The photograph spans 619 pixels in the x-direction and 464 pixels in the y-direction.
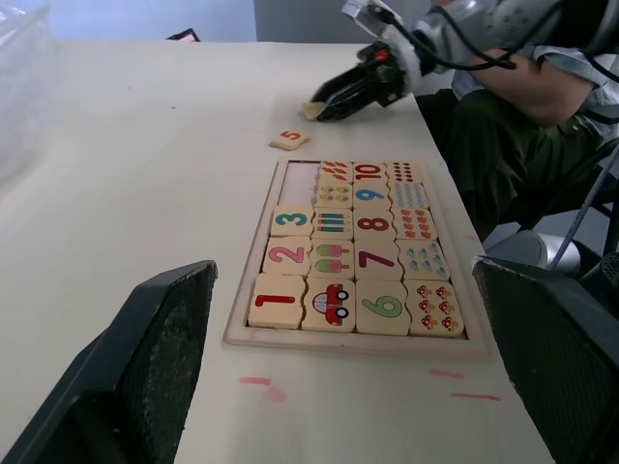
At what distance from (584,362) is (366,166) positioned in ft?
0.910

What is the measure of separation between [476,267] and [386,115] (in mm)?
369

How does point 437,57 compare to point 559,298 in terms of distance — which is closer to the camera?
point 559,298

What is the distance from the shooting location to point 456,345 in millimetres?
188

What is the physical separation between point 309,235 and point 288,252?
0.022 m

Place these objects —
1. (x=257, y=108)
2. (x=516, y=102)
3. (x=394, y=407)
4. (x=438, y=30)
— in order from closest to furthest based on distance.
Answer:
(x=394, y=407) → (x=438, y=30) → (x=257, y=108) → (x=516, y=102)

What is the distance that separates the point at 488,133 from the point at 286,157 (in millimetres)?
628

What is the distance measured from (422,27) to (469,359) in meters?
0.355

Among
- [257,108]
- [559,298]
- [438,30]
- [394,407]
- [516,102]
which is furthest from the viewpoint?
[516,102]

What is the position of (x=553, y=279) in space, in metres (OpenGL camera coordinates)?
(0.049, -0.009, -0.075)

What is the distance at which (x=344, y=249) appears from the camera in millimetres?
242

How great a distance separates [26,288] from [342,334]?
0.184m

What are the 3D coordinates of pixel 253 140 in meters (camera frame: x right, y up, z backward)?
(-0.057, 0.093, -0.384)

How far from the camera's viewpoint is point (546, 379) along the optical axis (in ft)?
0.236

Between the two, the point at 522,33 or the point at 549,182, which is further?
the point at 549,182

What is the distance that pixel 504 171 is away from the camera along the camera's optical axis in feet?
2.693

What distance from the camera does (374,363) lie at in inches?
7.15

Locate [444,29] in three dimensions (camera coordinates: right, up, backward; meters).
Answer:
(0.139, 0.209, -0.387)

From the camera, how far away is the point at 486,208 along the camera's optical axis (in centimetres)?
84.3

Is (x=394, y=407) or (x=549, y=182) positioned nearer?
(x=394, y=407)

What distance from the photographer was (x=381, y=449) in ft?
0.495

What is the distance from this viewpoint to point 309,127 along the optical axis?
41.1 cm

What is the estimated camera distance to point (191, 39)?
3.352 ft
